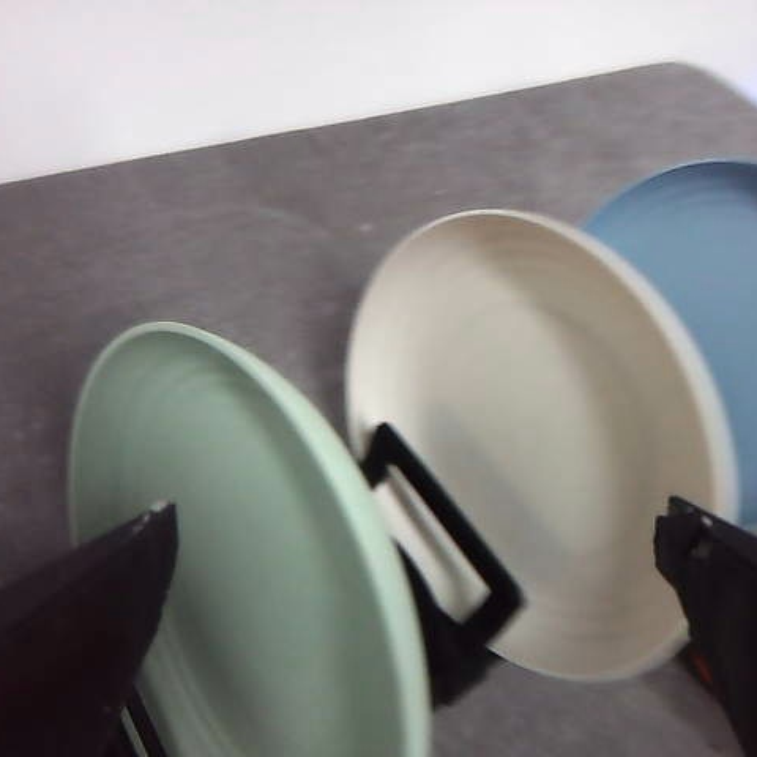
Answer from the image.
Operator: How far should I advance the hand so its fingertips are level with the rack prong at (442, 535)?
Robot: 20.0 cm
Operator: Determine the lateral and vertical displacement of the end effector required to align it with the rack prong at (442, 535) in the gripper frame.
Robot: 0.9 cm right, 12.6 cm down
